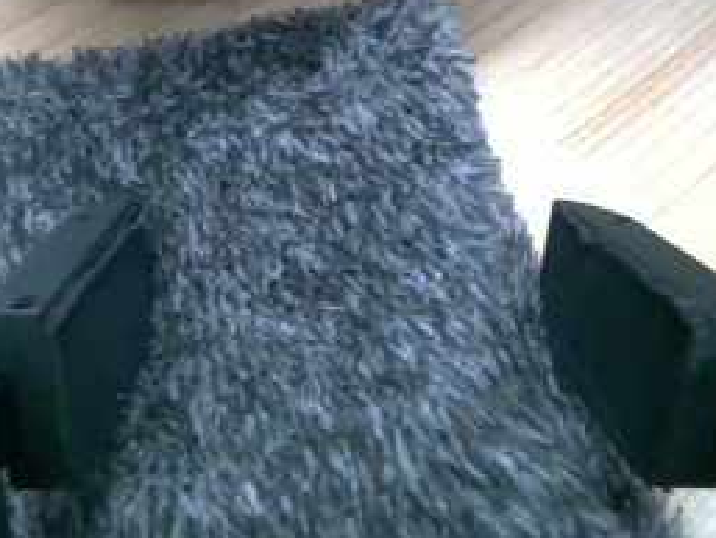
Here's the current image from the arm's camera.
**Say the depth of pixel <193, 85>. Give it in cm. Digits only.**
10.3

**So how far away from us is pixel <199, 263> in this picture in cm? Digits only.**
8.8

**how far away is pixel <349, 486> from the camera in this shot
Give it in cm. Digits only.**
8.6

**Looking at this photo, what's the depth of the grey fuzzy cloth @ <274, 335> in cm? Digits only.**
9.3

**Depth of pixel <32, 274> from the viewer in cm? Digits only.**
6.5

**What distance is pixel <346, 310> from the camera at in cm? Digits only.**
9.5

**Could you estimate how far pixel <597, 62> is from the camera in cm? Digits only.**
13.5

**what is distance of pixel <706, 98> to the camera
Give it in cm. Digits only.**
13.2

